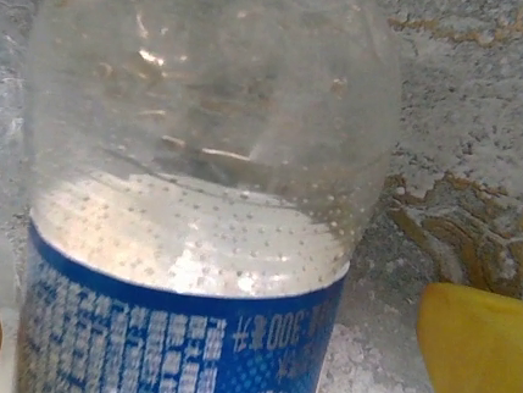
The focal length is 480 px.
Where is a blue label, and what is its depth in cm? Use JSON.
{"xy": [113, 349], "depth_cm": 6.3}
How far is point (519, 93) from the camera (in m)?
0.09
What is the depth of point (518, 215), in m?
0.09
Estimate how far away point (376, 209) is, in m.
0.10
